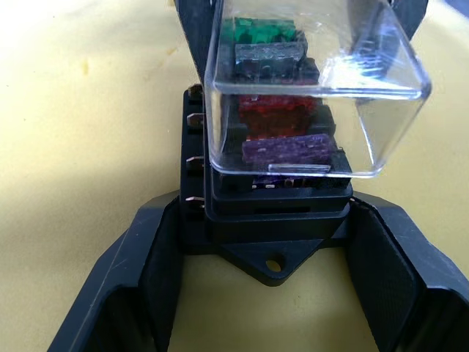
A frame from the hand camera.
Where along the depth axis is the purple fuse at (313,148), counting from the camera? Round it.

Looks like 6 cm.

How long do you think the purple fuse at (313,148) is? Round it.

That's around 2 cm.

